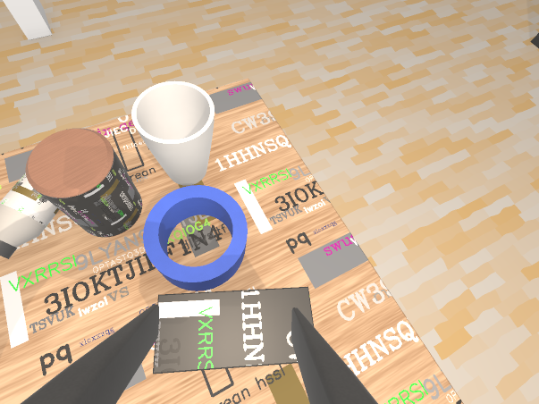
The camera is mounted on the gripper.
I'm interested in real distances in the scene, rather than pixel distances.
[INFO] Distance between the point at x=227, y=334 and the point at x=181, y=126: 0.258 metres
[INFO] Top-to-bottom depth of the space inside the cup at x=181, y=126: 0.106 metres
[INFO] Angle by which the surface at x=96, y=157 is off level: 0 deg
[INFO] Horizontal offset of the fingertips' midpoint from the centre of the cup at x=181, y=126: 0.210 metres
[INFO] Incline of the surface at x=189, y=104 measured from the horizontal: 83 deg
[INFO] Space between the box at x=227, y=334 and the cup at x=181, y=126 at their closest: 0.141 metres
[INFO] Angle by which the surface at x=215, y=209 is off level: 90 deg
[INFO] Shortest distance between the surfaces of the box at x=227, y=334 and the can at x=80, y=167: 0.119 metres
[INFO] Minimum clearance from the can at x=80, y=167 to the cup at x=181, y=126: 0.028 metres
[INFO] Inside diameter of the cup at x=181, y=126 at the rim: 0.072 metres
